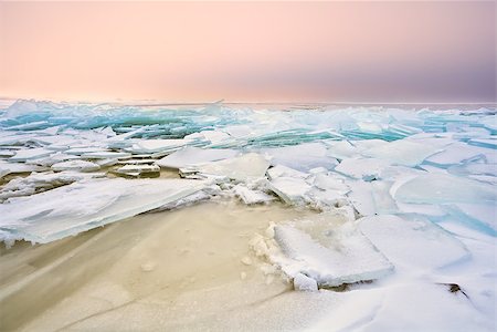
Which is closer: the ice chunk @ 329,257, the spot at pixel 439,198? That would be the ice chunk @ 329,257.
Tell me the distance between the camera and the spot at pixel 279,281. It's 1.98 meters away.
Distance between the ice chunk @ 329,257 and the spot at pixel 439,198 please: Looks like 1.32 meters.
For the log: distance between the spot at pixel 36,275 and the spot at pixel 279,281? Looks like 1.39 meters.
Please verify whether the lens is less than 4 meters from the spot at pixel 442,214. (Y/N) Y
